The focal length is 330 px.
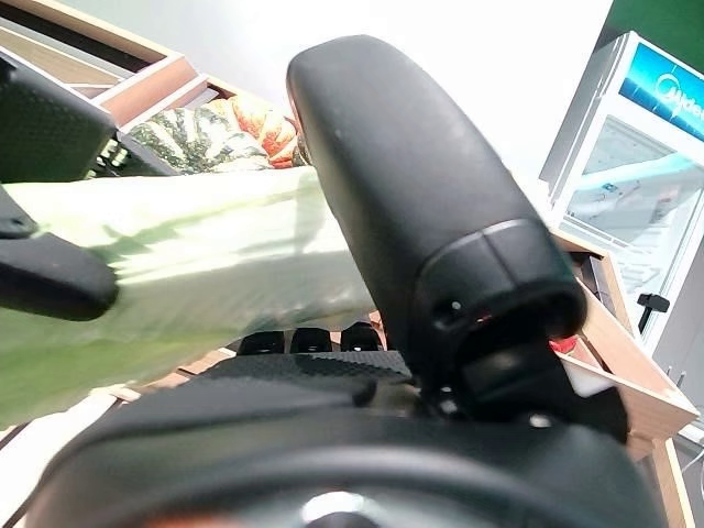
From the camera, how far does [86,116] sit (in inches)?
6.37

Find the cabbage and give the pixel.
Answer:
[198, 252]

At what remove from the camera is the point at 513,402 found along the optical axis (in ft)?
0.17
